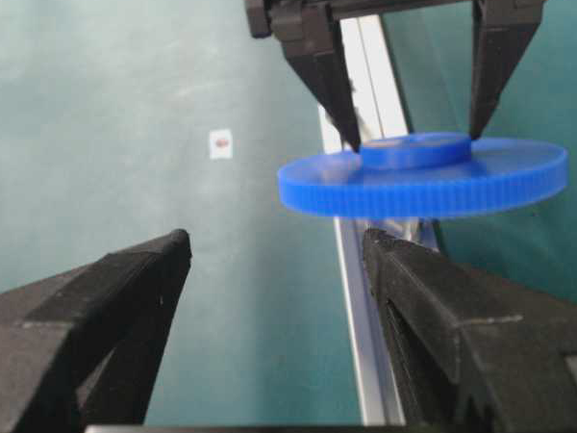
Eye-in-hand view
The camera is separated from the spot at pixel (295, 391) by 356mm.
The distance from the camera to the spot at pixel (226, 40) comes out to 563mm.
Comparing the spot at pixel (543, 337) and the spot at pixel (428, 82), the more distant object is the spot at pixel (428, 82).
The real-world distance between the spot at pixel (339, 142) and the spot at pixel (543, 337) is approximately 370mm.
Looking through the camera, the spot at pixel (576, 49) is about 495mm away.
